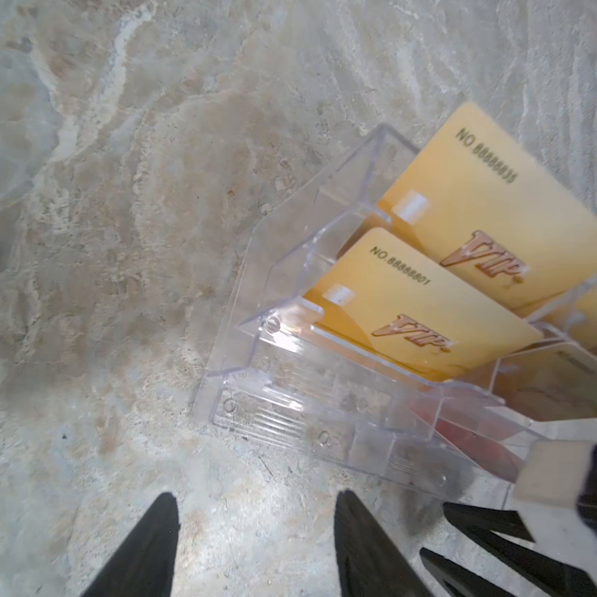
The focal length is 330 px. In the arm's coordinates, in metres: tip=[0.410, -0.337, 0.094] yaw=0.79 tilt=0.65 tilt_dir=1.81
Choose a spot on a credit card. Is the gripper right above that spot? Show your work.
Credit card: pixel (396, 303)
Spot straight below the gripper: (192, 438)
Error right in the picture ≈ 0.060 m
Error up in the picture ≈ 0.058 m
Picture right, in the arm's axes = (cos(yaw), sin(yaw)) = (cos(0.79), sin(0.79)) = (0.704, 0.710)
Picture up, in the arm's axes = (-sin(yaw), cos(yaw)) = (-0.710, 0.704)
Move = error right · picture right + error up · picture up = 0.060 · (0.704, 0.710) + 0.058 · (-0.710, 0.704) = (0.001, 0.083) m
Target = tip + move = (0.410, -0.337) + (0.001, 0.083) = (0.411, -0.254) m
Distance to move = √(0.001² + 0.083²) = 0.083 m
Lined up (within 0.02 m)? 0.083 ≥ 0.02, so no
